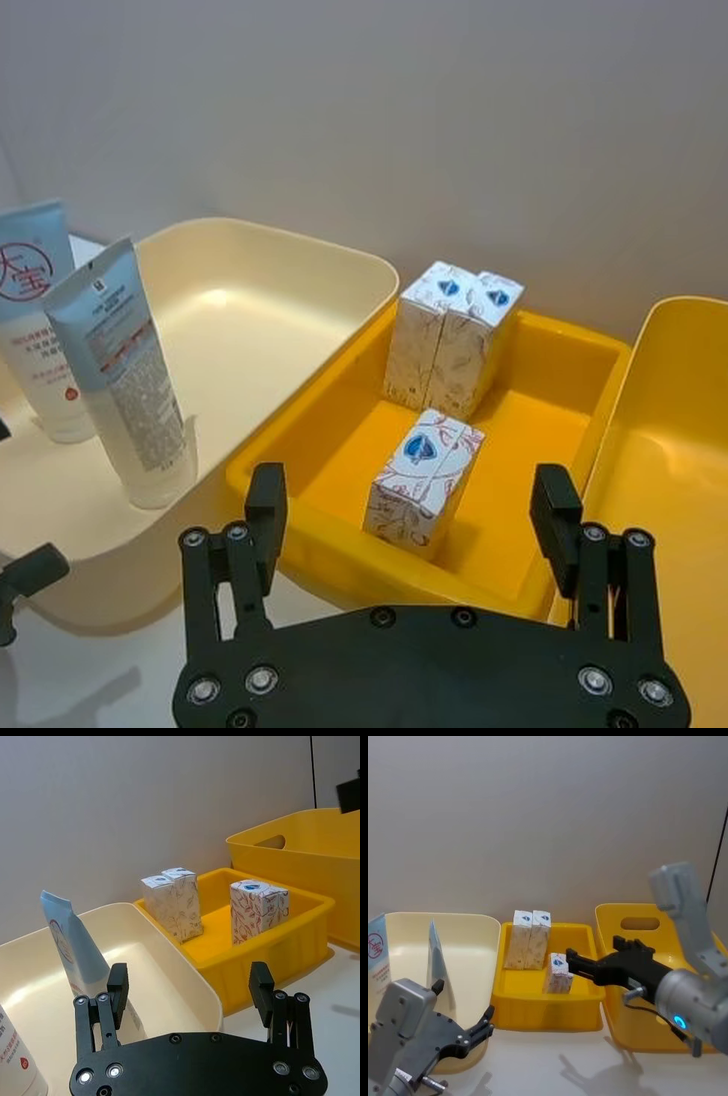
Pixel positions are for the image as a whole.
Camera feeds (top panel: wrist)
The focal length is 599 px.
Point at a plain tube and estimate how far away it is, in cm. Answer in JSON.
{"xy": [121, 372], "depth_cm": 33.6}
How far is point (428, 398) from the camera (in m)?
0.453
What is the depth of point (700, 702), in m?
0.306
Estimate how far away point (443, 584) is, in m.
0.277
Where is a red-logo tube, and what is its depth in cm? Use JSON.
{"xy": [28, 310], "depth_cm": 38.8}
